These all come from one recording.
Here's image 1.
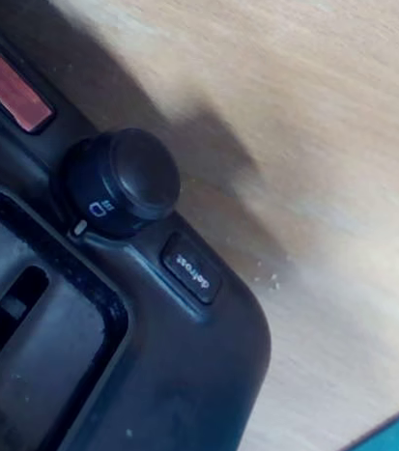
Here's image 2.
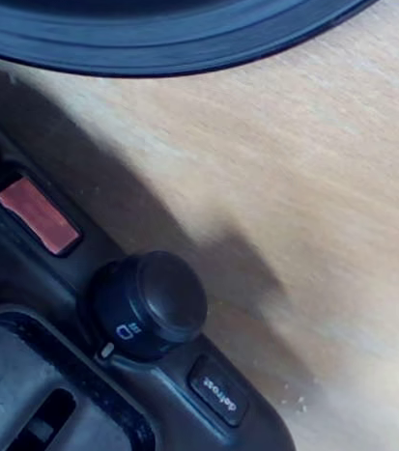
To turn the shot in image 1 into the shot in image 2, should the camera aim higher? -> yes
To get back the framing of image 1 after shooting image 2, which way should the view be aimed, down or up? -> down
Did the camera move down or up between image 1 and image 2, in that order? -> up
